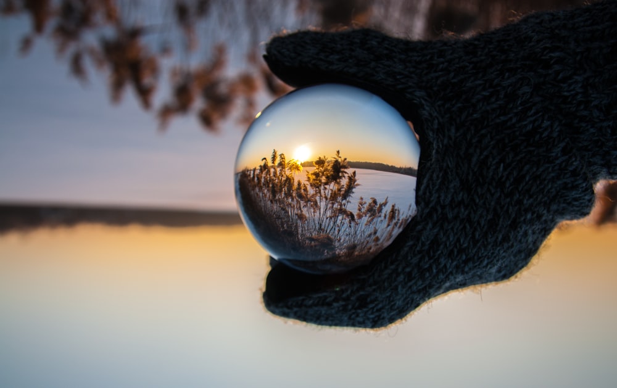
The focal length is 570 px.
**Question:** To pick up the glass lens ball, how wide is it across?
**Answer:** 80 mm

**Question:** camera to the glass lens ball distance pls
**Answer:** 231 mm

